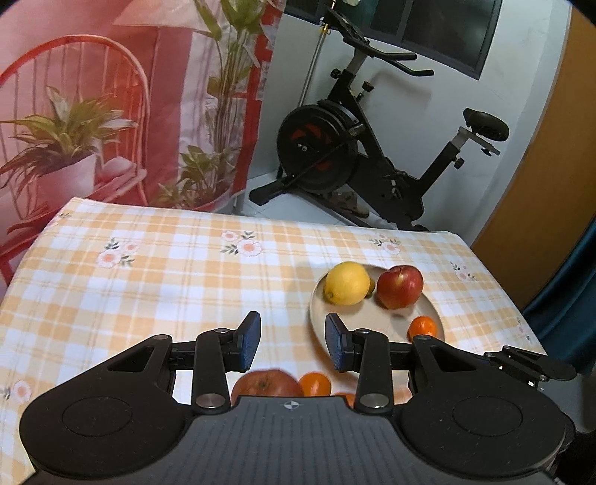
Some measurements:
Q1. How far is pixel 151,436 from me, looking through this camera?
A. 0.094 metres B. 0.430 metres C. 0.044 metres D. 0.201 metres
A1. C

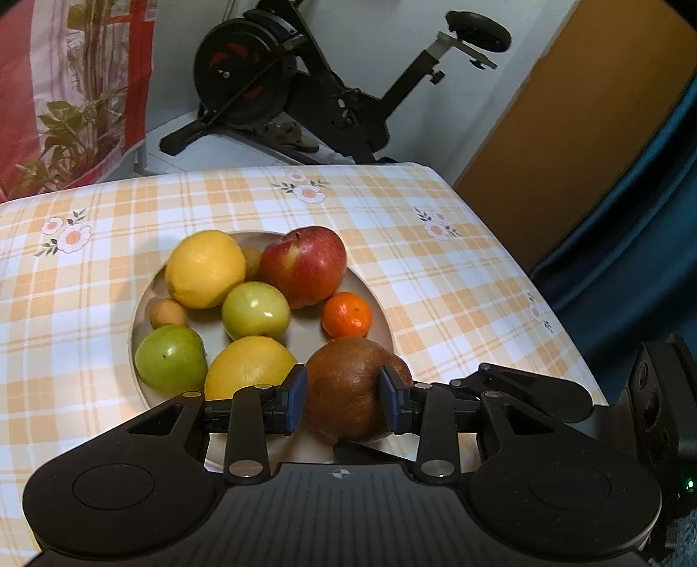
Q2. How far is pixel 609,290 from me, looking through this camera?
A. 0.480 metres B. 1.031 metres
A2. A

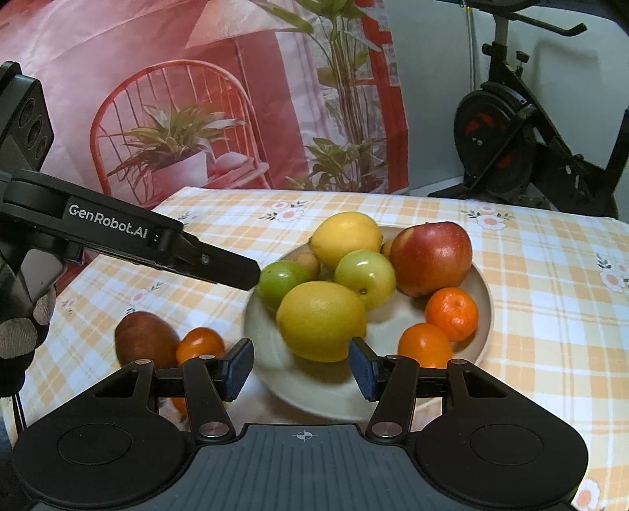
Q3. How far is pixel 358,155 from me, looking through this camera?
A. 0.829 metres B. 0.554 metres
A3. A

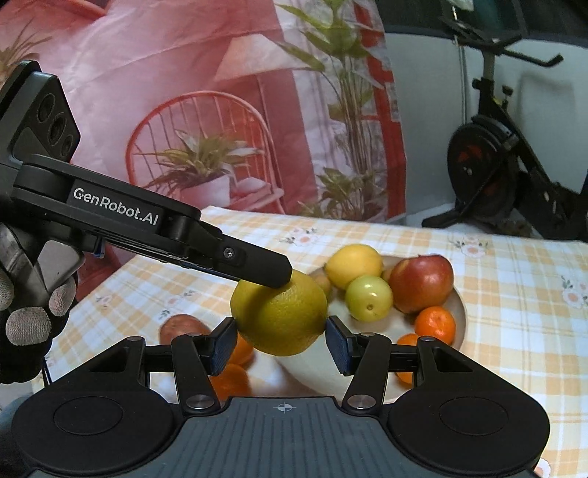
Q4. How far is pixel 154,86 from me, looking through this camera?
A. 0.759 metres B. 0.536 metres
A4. B

